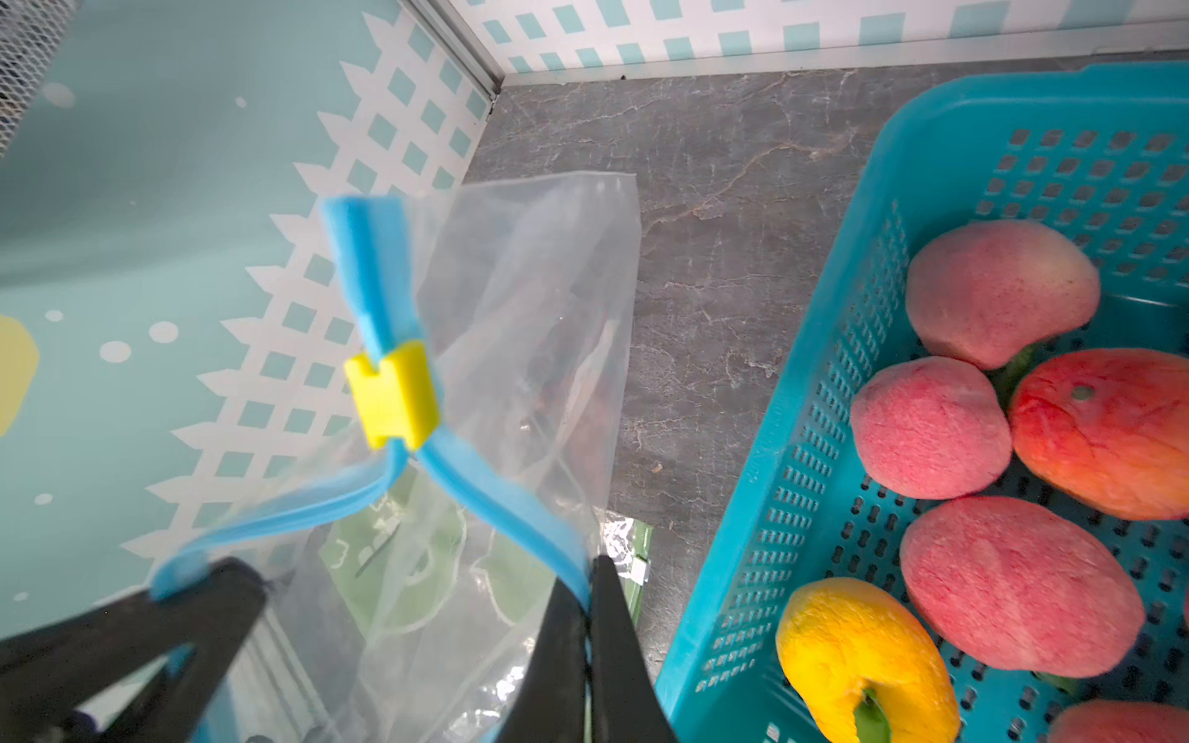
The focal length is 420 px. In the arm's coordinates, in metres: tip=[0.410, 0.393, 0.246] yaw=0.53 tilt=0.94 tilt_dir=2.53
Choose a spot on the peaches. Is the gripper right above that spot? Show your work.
Peaches: pixel (929, 425)
Where the gripper would land: (716, 562)
Gap right in the image: about 0.099 m
Gap up in the image: about 0.058 m
Image right, in the arm's axes = (cos(yaw), sin(yaw)) = (cos(0.53), sin(0.53)) = (0.863, 0.506)
Image up, in the arm's axes = (-sin(yaw), cos(yaw)) = (-0.506, 0.863)
Move = gap right * image right + gap up * image up = 0.099 * (0.863, 0.506) + 0.058 * (-0.506, 0.863) = (0.056, 0.100) m
Target = tip + move = (0.410, 0.393) + (0.056, 0.100) = (0.466, 0.493) m
Length of the move = sqrt(0.056^2 + 0.100^2) = 0.115 m
Lined up (within 0.02 m)? 0.115 >= 0.02, so no
